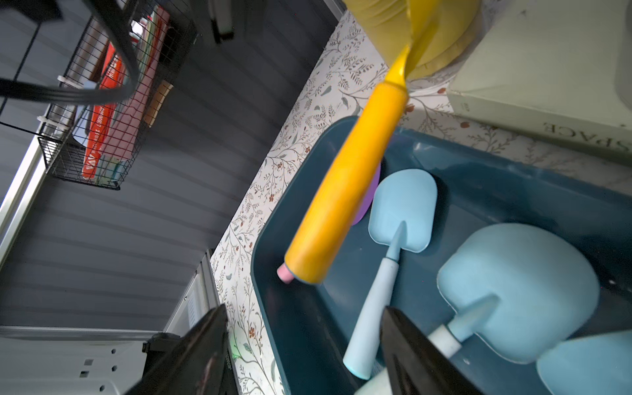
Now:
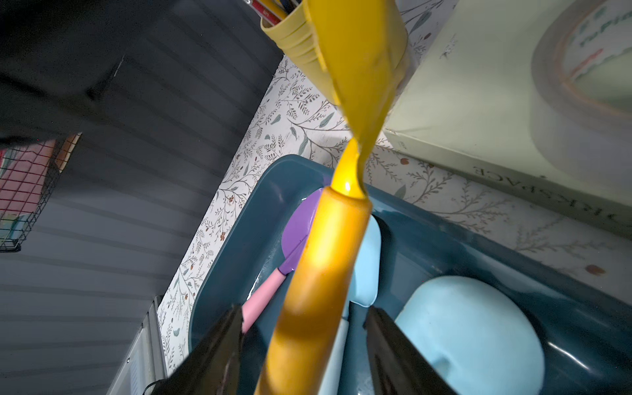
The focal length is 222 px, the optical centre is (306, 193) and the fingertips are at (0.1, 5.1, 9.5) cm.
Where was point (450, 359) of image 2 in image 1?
[499, 295]
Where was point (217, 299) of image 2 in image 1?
[272, 244]
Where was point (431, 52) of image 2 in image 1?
[508, 11]
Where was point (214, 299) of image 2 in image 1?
[270, 245]
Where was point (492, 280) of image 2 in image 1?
[552, 224]
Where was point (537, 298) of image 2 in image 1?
[599, 240]
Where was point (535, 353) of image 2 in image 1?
[590, 289]
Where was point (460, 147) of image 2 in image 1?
[531, 103]
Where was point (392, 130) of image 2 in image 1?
[457, 91]
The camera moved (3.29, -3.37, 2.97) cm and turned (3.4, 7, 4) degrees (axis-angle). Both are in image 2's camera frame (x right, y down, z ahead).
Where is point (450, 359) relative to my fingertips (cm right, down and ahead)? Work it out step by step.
Same point in image 1: (499, 295)
Lens distortion: small
With the camera's turn undone = (499, 295) rotated by (-3.4, -7, -4) degrees = (466, 289)
Disparity in y = 289 − 359 = -70 px
Pixels from centre = 289 − 193 = 96 px
Depth = (focal length × move down − pixels from centre × move ahead) / disparity = (222 × (-3.37) − 96 × 2.97) / (-70) = (-748.14 − 285.12) / (-70) = -1033.26 / (-70) = 14.8 cm
Right of the camera ≈ 9.7 cm
Down from the camera ≈ 10.4 cm
From the fingertips = (right, down, depth) − fingertips = (9.7, 10.4, 14.8) − (0.1, 5.1, 9.5) = (9.6, 5.3, 5.3) cm
Is that point where the fingertips would close? no
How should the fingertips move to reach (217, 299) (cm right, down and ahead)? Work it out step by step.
Same point in image 1: (272, 244)
Lens distortion: small, but non-square pixels can throw off triangulation
Depth ≈ 29.1 cm
Right of the camera ≈ -11.7 cm
Down from the camera ≈ 12.9 cm
From the fingertips = (right, down, depth) − fingertips = (-11.7, 12.9, 29.1) − (0.1, 5.1, 9.5) = (-11.8, 7.8, 19.6) cm
Is that point where the fingertips would close? no
